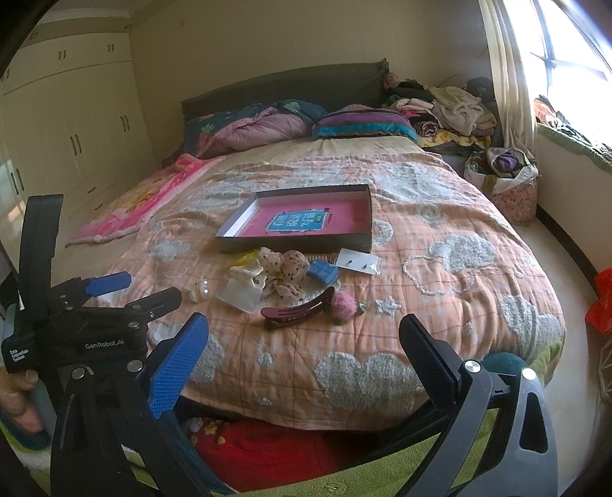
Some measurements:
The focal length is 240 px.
Assess if point column 257, row 412 is at a larger distance from the camera than point column 384, row 273. Write 1 for yes and 0 for no. -> 0
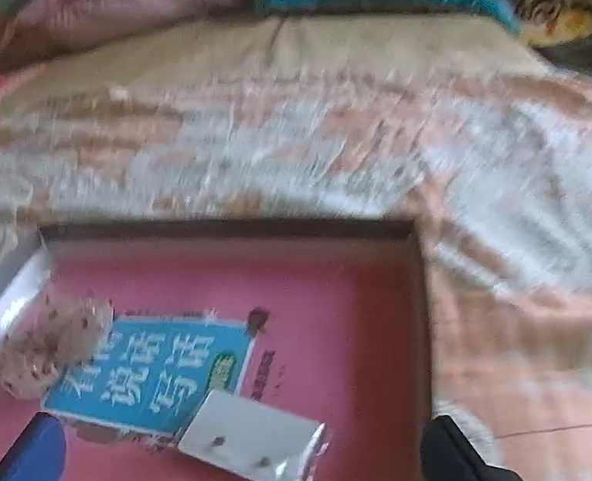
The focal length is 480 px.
Assess if point column 583, row 394 is at a larger distance from the camera than point column 8, row 59. Write 1 for yes and 0 for no. -> 0
